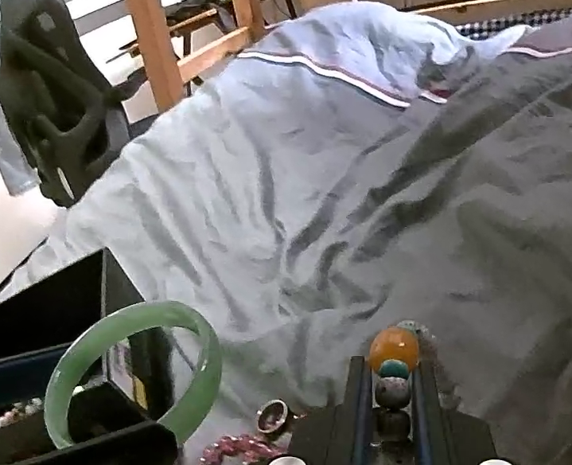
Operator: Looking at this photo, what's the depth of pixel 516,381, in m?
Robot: around 0.186 m
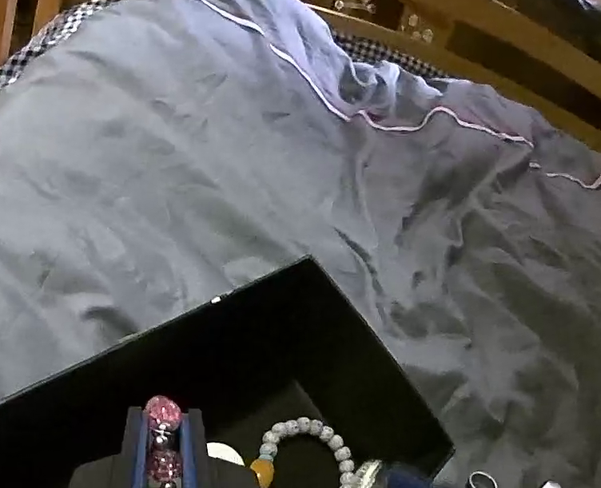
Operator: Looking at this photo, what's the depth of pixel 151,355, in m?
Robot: around 0.176 m
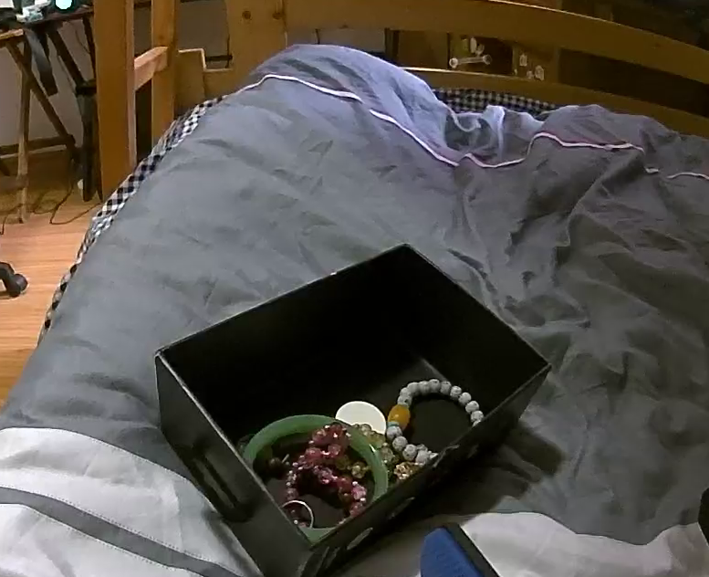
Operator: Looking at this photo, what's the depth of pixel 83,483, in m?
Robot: around 0.228 m
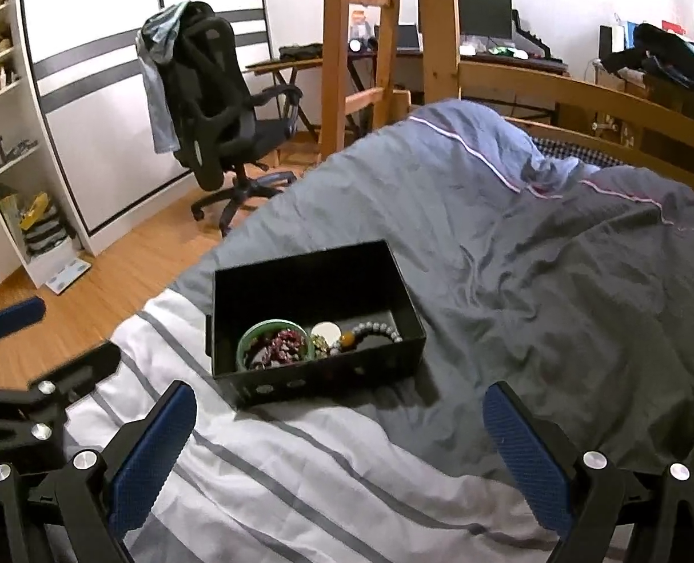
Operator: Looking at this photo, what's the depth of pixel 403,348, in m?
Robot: around 0.281 m
